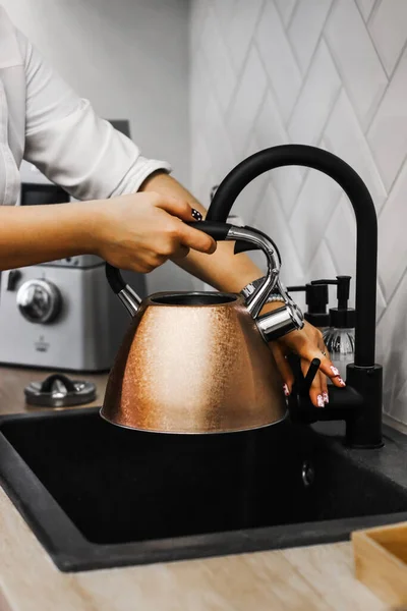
Q: Check whether the width of the copper kettle at 200,353 is under 0.4 m.
A: Yes
Q: How long would the metal pot lid at 60,392 be if I held it up to a ruler?
A: ~0.11 m
Q: how long the black kettle handle grip at 200,225 in real life
A: ~0.15 m
Q: From the black kettle handle grip at 200,225, how far is the copper kettle at 200,353?
A: ~0.15 m
